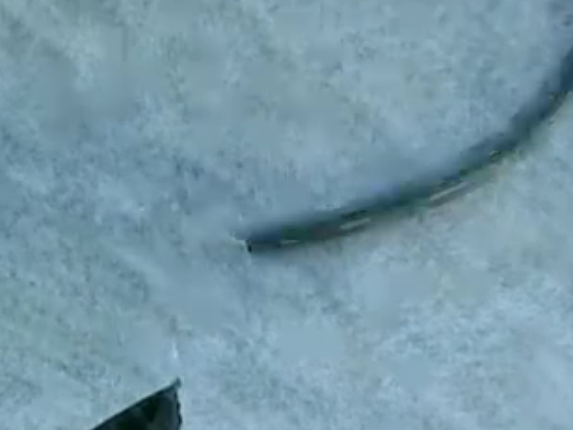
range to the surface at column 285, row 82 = 0.150 metres
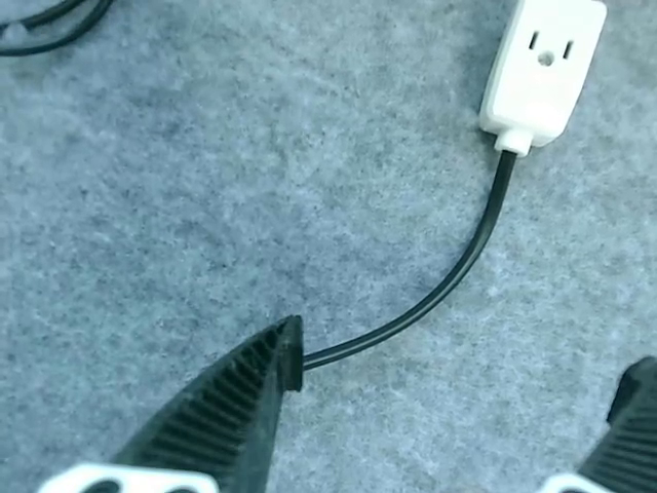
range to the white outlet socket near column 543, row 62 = 0.156 metres
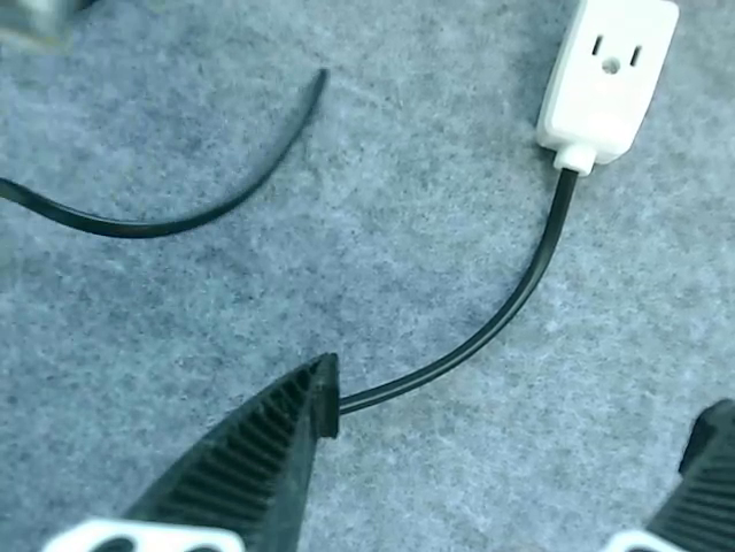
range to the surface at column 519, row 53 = 0.178 metres
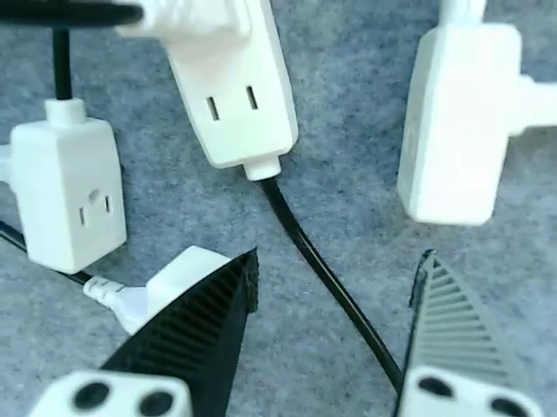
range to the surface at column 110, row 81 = 0.133 metres
